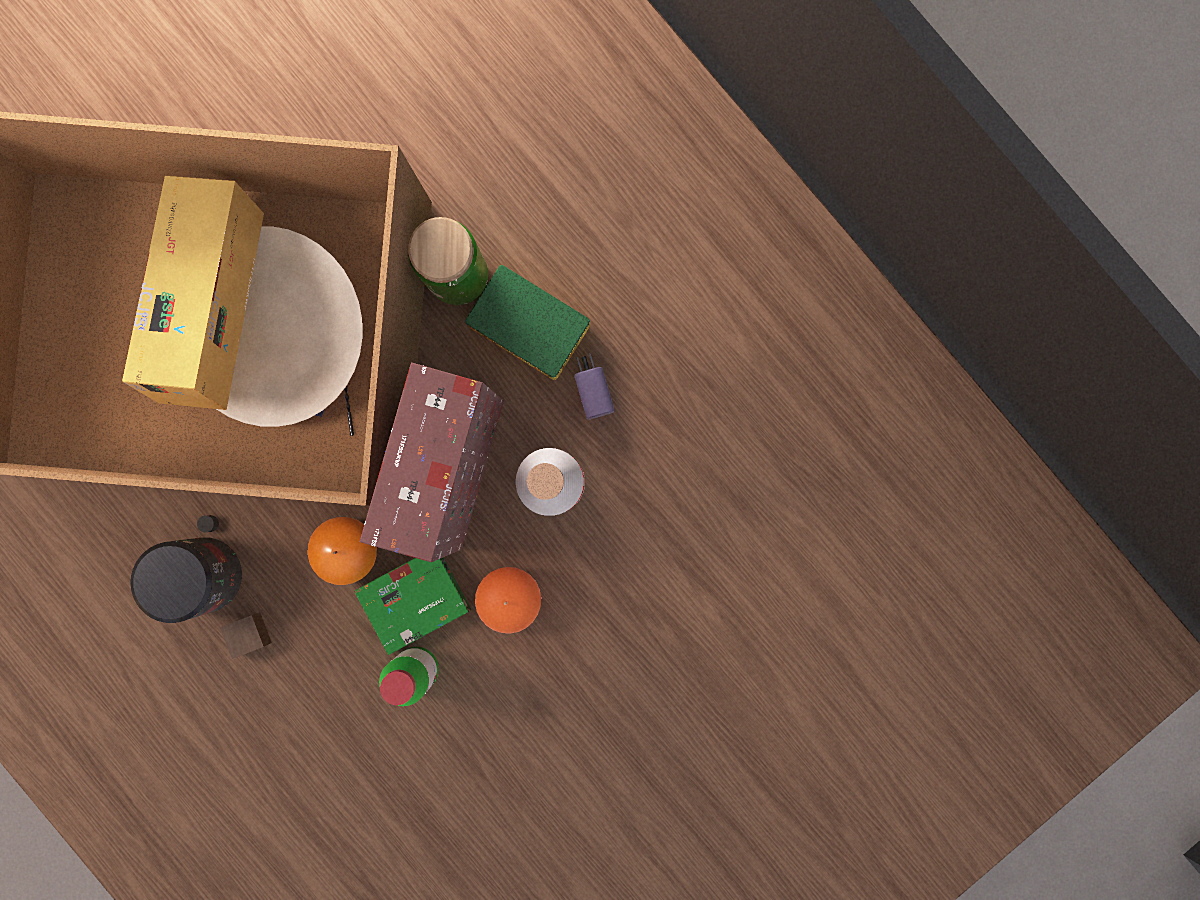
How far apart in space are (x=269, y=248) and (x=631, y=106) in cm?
38.2

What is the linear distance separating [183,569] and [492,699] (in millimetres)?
322

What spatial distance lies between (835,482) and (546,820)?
43.8 cm

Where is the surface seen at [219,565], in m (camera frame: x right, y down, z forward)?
(-0.355, 0.108, 1.244)

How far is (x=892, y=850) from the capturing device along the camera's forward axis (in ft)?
4.295

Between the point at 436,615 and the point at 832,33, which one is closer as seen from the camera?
the point at 832,33

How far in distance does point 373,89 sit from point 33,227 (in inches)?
14.33

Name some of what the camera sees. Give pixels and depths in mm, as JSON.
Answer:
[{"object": "bottle", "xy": [408, 676], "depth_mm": 1189}, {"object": "cap", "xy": [207, 523], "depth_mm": 1300}]

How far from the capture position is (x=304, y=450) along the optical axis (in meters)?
1.317

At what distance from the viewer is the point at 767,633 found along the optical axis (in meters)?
1.315

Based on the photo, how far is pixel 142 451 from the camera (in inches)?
51.87

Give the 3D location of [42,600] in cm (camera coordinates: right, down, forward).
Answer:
(-55.0, 14.9, 131.6)

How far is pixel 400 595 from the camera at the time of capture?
1288 millimetres

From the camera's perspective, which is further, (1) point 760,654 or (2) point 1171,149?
(2) point 1171,149

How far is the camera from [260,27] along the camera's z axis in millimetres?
1332

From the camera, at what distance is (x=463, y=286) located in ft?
4.023

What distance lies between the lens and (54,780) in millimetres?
1311

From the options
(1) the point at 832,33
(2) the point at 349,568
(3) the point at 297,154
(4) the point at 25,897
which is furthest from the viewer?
(4) the point at 25,897
